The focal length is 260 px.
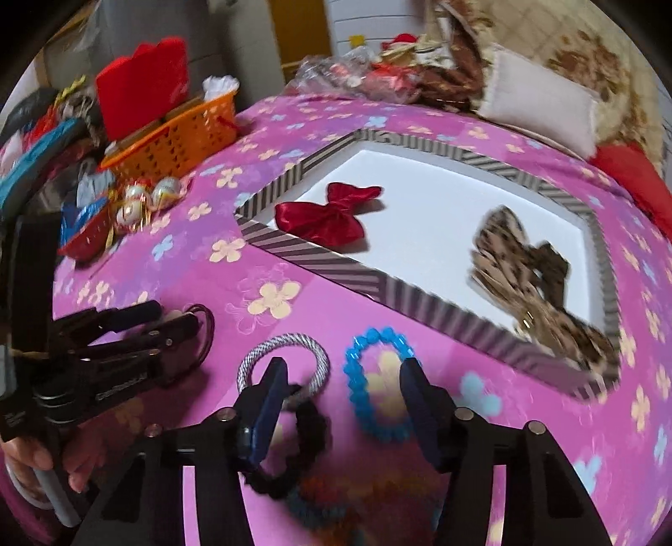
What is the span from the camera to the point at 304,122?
1.513 ft

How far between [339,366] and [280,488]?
0.08 meters

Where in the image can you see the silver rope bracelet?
(322, 365)

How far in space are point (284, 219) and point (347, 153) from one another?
0.17m

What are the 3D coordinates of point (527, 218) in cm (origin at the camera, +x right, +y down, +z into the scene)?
(20.8, -8.7, 21.8)

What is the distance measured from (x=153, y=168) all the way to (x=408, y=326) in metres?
0.48

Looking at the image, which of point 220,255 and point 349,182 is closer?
point 220,255

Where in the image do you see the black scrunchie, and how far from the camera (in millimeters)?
[290, 445], 133 millimeters

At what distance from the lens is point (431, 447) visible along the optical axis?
7.1 centimetres

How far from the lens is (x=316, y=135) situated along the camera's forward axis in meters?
0.41

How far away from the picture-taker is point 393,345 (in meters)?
0.16

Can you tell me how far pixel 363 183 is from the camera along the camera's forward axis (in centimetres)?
27.4

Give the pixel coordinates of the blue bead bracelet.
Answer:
(378,382)

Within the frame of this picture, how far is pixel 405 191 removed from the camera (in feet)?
0.84

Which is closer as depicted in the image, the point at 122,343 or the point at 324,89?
the point at 122,343

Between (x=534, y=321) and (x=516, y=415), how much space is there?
0.219 ft

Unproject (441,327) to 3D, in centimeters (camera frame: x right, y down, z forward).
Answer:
(6.6, 1.8, 15.6)

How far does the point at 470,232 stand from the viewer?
213 mm

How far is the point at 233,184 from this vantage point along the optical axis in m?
0.32

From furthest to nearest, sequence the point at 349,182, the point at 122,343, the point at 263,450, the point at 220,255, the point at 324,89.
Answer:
1. the point at 324,89
2. the point at 349,182
3. the point at 220,255
4. the point at 122,343
5. the point at 263,450

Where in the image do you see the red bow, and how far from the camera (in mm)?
(332,219), 211 mm
